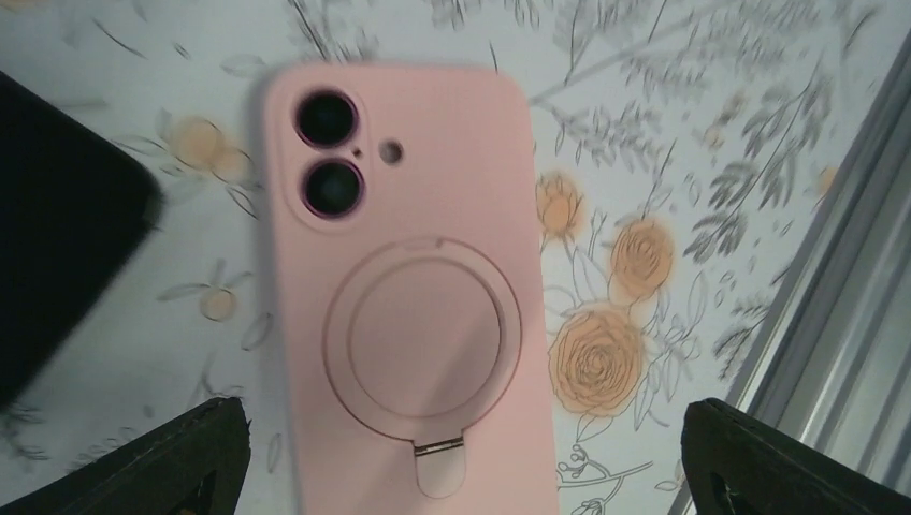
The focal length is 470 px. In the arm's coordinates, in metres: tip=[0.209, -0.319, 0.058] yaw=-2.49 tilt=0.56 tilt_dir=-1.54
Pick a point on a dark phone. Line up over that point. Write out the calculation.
Dark phone: pixel (81, 204)
Going straight down, the gripper lands at: (422, 382)
Error right in the picture ~ -0.081 m
Error up in the picture ~ 0.048 m
Picture right, in the arm's axes = (cos(yaw), sin(yaw)) = (cos(-2.49), sin(-2.49)) = (-0.795, -0.606)
Picture up, in the arm's axes = (-sin(yaw), cos(yaw)) = (0.606, -0.795)
Move = error right * picture right + error up * picture up = -0.081 * (-0.795, -0.606) + 0.048 * (0.606, -0.795) = (0.093, 0.011) m
New position = tip + move = (0.209, -0.319) + (0.093, 0.011) = (0.302, -0.308) m
Distance to move = sqrt(0.093**2 + 0.011**2) = 0.094 m
Already lined up (within 0.02 m)? 0.094 >= 0.02, so no
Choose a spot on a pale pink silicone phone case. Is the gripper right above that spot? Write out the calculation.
Pale pink silicone phone case: pixel (413, 305)
Going straight down, the gripper lands at: (422, 382)
Error right in the picture ~ -0.002 m
Error up in the picture ~ 0.022 m
Picture right, in the arm's axes = (cos(yaw), sin(yaw)) = (cos(-2.49), sin(-2.49)) = (-0.795, -0.606)
Picture up, in the arm's axes = (-sin(yaw), cos(yaw)) = (0.606, -0.795)
Move = error right * picture right + error up * picture up = -0.002 * (-0.795, -0.606) + 0.022 * (0.606, -0.795) = (0.015, -0.016) m
New position = tip + move = (0.209, -0.319) + (0.015, -0.016) = (0.224, -0.335) m
Distance to move = sqrt(0.015**2 + (-0.016)**2) = 0.022 m
Lined up (within 0.02 m)? 0.022 >= 0.02, so no
